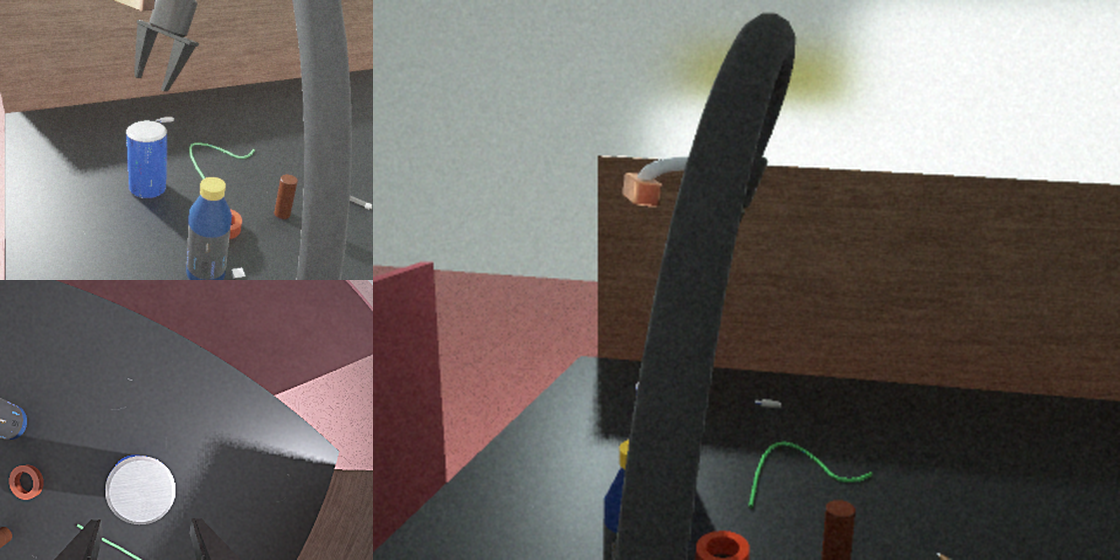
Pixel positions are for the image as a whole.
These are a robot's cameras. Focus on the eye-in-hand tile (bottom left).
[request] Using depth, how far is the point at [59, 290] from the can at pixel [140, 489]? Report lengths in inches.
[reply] 14.8in.
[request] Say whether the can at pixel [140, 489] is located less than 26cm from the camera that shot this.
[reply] Yes.
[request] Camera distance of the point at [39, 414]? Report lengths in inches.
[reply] 11.1in.
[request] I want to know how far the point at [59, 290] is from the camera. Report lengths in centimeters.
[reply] 31.6cm.
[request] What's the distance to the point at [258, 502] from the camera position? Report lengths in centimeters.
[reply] 35.8cm.
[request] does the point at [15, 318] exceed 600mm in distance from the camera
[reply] No.
